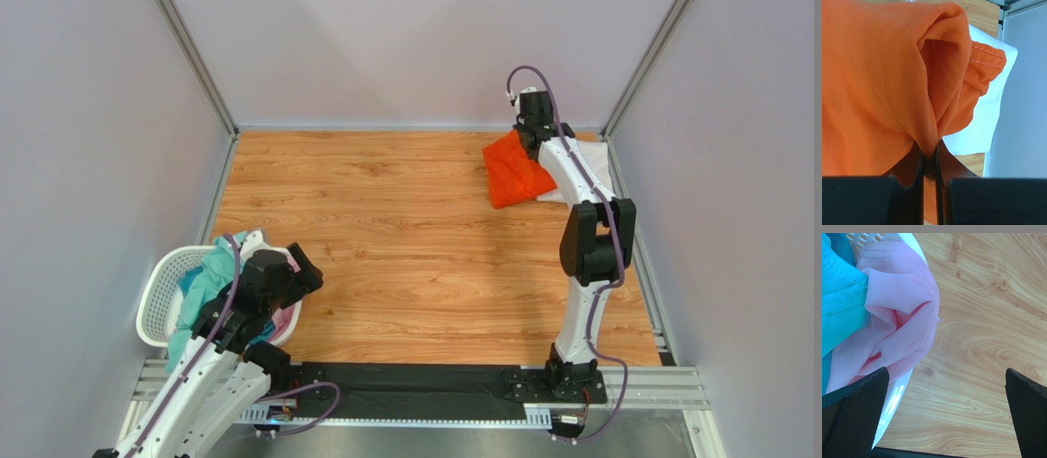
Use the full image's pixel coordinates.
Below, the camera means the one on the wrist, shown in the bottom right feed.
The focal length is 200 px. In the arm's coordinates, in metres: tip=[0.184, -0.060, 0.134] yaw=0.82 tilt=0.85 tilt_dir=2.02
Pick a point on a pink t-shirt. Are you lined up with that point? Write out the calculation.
Pink t-shirt: at (899, 322)
Going straight down, the gripper lands at: (909, 352)
Error right in the picture ≈ -0.028 m
Error up in the picture ≈ 0.037 m
Picture right, in the arm's axes = (cos(yaw), sin(yaw)) = (cos(0.82), sin(0.82)) = (0.682, 0.731)
Picture up, in the arm's axes = (-sin(yaw), cos(yaw)) = (-0.731, 0.682)
Move = error right · picture right + error up · picture up = -0.028 · (0.682, 0.731) + 0.037 · (-0.731, 0.682) = (-0.046, 0.005) m
Goal = tip + move = (0.184, -0.060) + (-0.046, 0.005) = (0.138, -0.055) m
Distance to move = √((-0.046)² + 0.005²) = 0.046 m
Lined up (within 0.02 m)? 0.046 ≥ 0.02, so no
